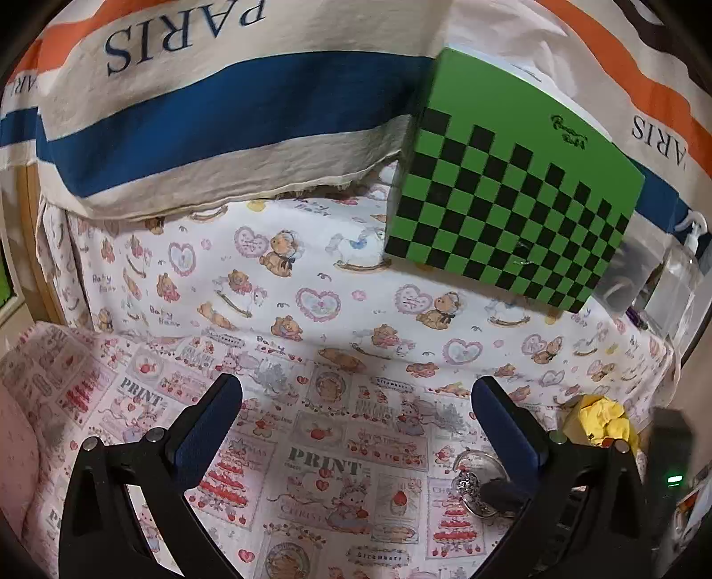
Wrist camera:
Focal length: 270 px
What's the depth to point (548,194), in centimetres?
12.5 centimetres.
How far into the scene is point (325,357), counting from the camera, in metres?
0.259 metres.
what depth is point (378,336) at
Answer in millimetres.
226 millimetres.
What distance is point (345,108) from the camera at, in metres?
0.158 metres.
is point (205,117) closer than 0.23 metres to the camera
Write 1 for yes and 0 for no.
1
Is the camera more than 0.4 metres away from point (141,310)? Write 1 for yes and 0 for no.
0
